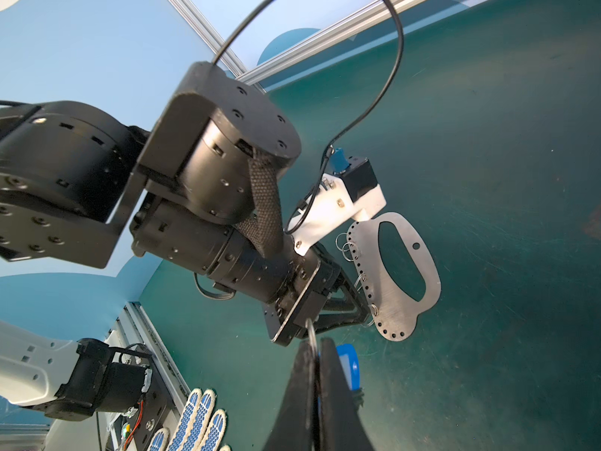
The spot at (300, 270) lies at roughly 20.9 centimetres from the camera.
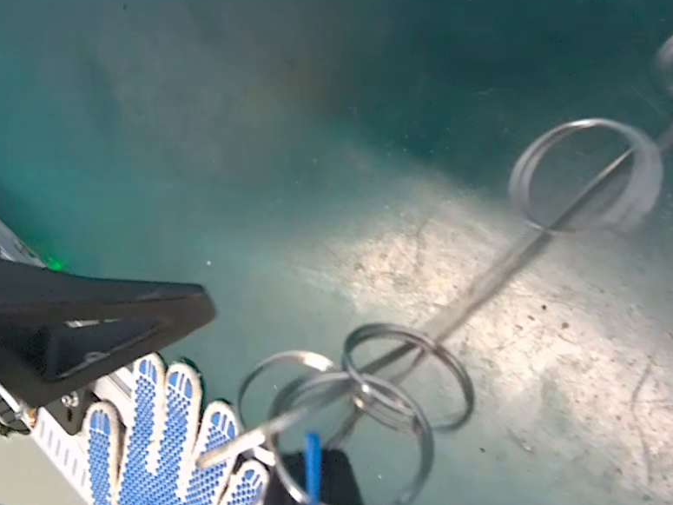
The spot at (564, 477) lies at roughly 28.3 centimetres from the camera.
